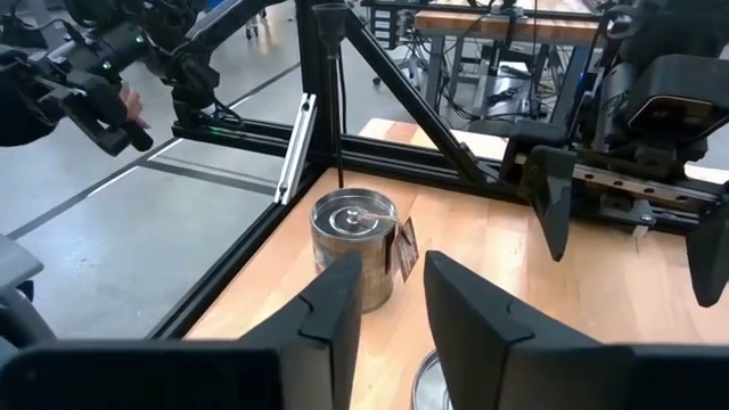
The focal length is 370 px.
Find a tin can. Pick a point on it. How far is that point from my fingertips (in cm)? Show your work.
Where the fingertips would meet: pixel (398, 265), depth ≈ 10.9 cm
Tin can: pixel (355, 212), depth ≈ 31.8 cm
Ahead = object depth − fingertip depth = 31.8 − 10.9 = 20.9 cm
Right of the fingertips ≈ -1.6 cm
Down from the fingertips ≈ -1.0 cm
Distance = √(ahead² + right² + down²) = √(20.9² + (-1.6)² + (-1.0)²) = 21.0 cm
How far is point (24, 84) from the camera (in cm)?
44.6
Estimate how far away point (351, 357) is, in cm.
8.0
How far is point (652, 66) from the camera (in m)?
0.23
